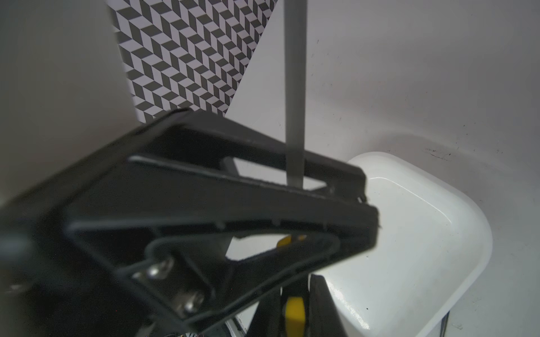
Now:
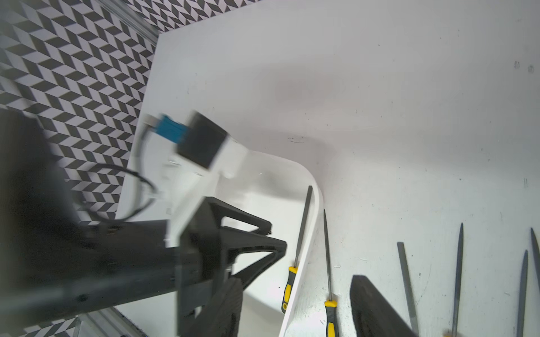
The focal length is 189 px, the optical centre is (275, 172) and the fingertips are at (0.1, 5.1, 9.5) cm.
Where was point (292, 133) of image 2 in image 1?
[436, 144]
